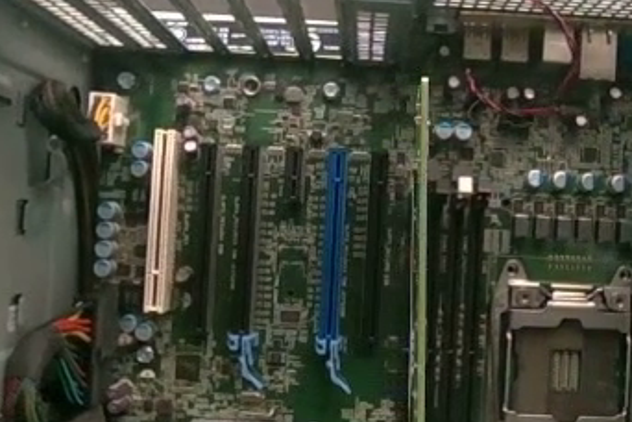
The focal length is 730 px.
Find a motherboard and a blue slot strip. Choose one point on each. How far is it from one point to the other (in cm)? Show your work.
Motherboard: at (485, 250), depth ≈ 35.5 cm
Blue slot strip: at (329, 341), depth ≈ 34.1 cm
Offset in the image plane ≈ 8.5 cm
Depth offset = 35.5 − 34.1 = 1.4 cm
Straight-line distance = √(offset in the image plane² + depth offset²) = √(8.5² + 1.4²) = 8.6 cm
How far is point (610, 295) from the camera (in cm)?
35.1
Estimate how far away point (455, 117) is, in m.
0.358
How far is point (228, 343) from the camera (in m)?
0.342
